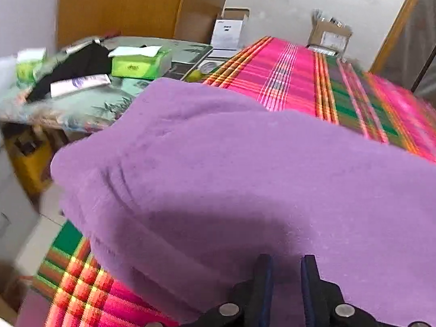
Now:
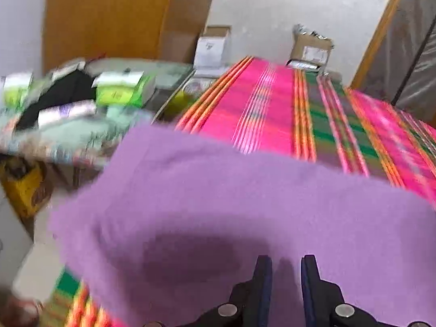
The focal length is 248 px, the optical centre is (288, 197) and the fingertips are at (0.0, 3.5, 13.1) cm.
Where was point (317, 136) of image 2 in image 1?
[340, 111]
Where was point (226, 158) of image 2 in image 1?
[250, 113]
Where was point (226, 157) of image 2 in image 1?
[251, 113]
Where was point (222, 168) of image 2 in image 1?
[246, 123]
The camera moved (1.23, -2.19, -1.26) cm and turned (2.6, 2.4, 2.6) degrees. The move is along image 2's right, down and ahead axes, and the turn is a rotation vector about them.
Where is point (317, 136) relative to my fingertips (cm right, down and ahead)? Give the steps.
Same point in image 1: (340, 111)
Lens distortion: too large to triangulate
Estimated depth ≈ 34.9 cm
Right of the camera ≈ 4.3 cm
Down from the camera ≈ -8.8 cm
Offset = (right, down, depth) − fingertips = (4.3, -8.8, 34.9) − (0.0, 3.5, 13.1) = (4.3, -12.3, 21.8) cm
Would closing now pinch that exact spot? no
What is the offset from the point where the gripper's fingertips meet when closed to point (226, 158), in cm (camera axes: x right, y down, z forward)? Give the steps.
Same point in image 1: (250, 113)
Lens distortion: too large to triangulate
Estimated depth ≈ 19.0 cm
Right of the camera ≈ -4.9 cm
Down from the camera ≈ -3.1 cm
Offset = (right, down, depth) − fingertips = (-4.9, -3.1, 19.0) − (0.0, 3.5, 13.1) = (-4.9, -6.6, 5.9) cm
Would closing now pinch that exact spot? no
